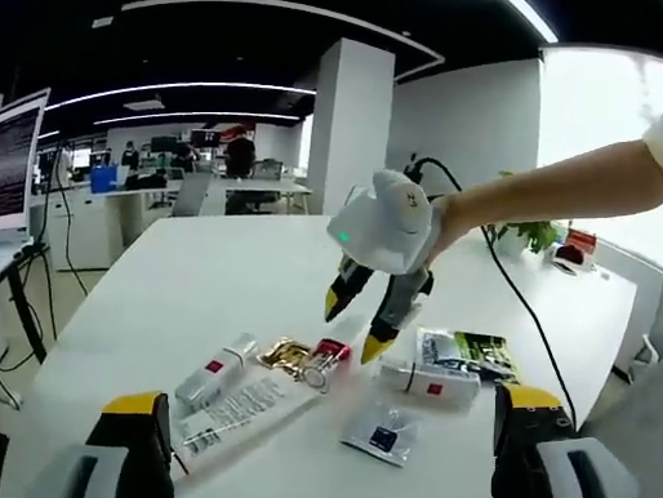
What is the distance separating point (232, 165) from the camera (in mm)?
3776

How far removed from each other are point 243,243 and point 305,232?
23.2 centimetres

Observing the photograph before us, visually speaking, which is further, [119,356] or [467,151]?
[467,151]

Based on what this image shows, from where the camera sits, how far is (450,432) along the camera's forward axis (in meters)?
0.205

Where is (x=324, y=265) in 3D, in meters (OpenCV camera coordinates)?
(-0.016, 0.037, 0.623)

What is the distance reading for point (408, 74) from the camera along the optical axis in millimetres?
3247

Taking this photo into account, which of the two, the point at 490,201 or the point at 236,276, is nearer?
the point at 490,201

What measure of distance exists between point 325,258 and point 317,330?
1.027ft

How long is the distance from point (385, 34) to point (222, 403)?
3323mm

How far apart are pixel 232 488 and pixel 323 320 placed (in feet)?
0.921

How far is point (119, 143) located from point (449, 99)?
20.955 ft

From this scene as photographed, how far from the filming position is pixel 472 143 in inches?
100.27

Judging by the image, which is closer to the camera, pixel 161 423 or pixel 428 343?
pixel 161 423

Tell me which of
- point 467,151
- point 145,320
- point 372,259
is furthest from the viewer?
point 467,151

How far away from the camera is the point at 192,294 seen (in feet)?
1.384

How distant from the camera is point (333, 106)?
2650 millimetres

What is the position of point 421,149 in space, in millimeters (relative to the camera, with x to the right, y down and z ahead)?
(1169, -1325, 3278)

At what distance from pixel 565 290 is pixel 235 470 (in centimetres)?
94.6

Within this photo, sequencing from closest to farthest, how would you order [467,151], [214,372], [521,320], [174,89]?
[214,372]
[521,320]
[467,151]
[174,89]

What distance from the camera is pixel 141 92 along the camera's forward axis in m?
3.652

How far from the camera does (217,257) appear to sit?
59.9 cm

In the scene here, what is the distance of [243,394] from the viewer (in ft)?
0.713

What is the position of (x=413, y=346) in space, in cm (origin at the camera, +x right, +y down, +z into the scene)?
(11.4, 13.4, 34.9)
